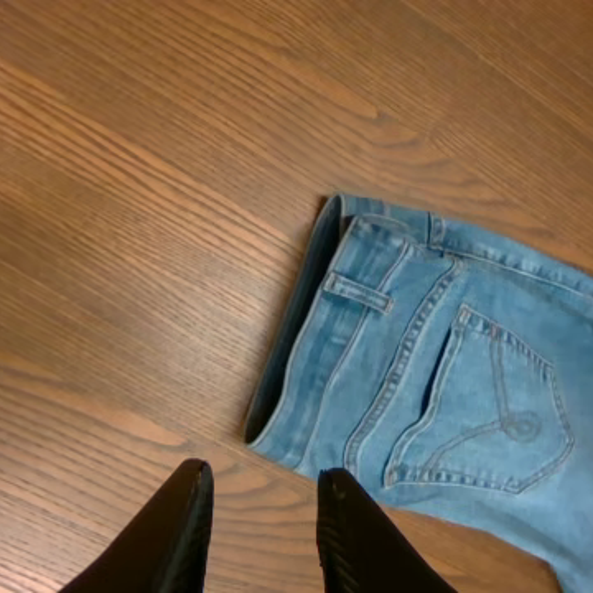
(1) how far r the fingers from the jeans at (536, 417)
Use millimetres. Roughly is fine. Digits only.
Solution: 419
(2) how far r the fingers from the back pocket
Use millimetres. Roughly is fine. Digits only.
Solution: 389
